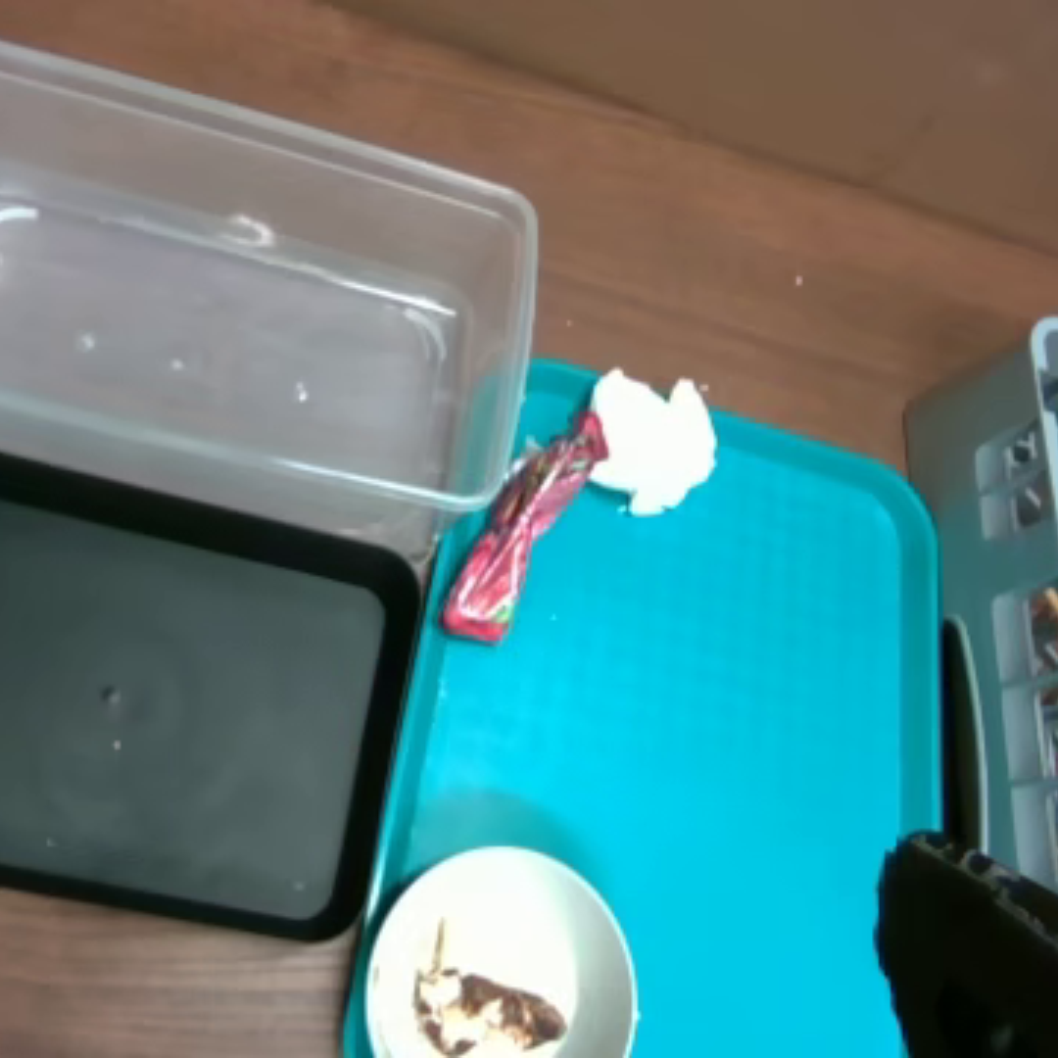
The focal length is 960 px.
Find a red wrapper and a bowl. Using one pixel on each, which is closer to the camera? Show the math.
Red wrapper: at (489, 589), depth ≈ 49.8 cm
Bowl: at (501, 909), depth ≈ 44.5 cm
Compare the depths: 44.5 < 49.8
Answer: bowl
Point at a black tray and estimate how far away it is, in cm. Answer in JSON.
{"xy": [89, 659], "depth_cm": 45.9}
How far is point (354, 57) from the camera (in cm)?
63.7
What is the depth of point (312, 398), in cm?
53.4
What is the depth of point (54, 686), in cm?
45.1
